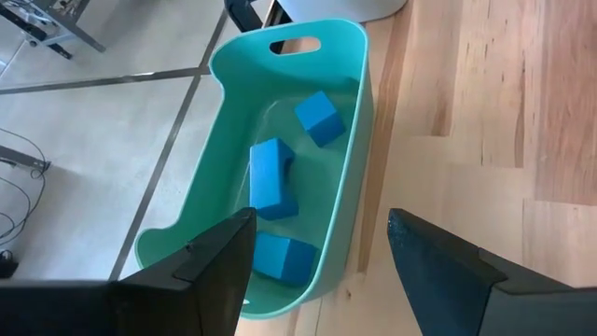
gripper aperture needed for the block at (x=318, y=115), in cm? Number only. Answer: 2.8
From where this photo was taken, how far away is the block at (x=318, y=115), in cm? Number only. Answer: 24.2
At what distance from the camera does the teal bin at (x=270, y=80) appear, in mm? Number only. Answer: 287
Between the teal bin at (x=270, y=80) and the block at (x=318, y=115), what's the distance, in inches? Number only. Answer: 2.9
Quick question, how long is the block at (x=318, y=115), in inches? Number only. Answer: 1.6
